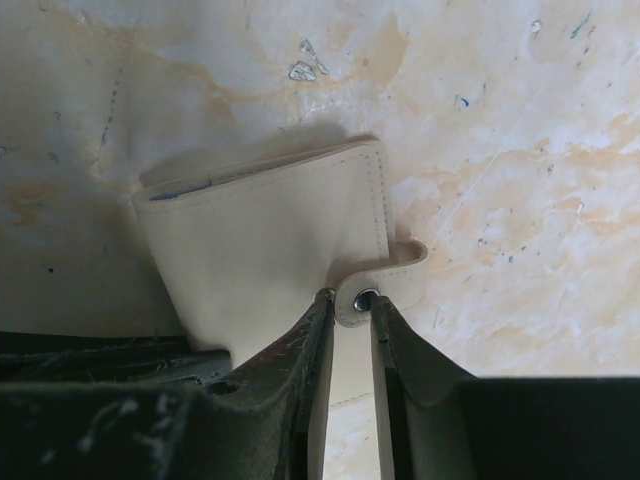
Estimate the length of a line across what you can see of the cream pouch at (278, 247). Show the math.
Real size ~ 7.5 cm
Edges: (166, 285), (390, 211)
Size in pixels = sqrt((390 - 166)**2 + (285 - 211)**2) = 236 px
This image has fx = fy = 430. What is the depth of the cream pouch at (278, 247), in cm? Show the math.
Distance from the camera = focal length * real size / size in pixels = 430 * 7.5 / 236 = 13.7 cm
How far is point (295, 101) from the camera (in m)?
0.134
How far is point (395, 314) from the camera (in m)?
0.122
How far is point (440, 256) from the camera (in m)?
0.182
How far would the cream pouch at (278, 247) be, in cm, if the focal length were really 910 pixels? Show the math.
Distance from the camera = focal length * real size / size in pixels = 910 * 7.5 / 236 = 28.9 cm
